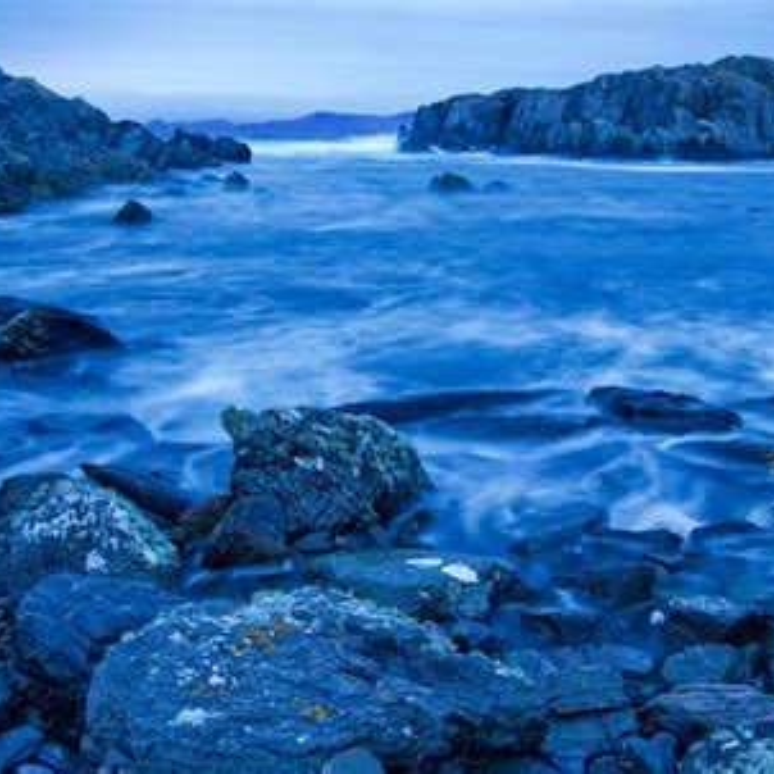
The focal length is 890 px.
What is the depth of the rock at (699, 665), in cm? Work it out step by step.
Opposite edges: (660, 669), (746, 666)
Physical span ≈ 40.2 cm
Span in pixels = sqrt((746 - 660)^2 + (669 - 666)^2) = 86 px
Distance = focal length * physical span / span in pixels = 890 * 40.2 / 86 = 416.0 cm
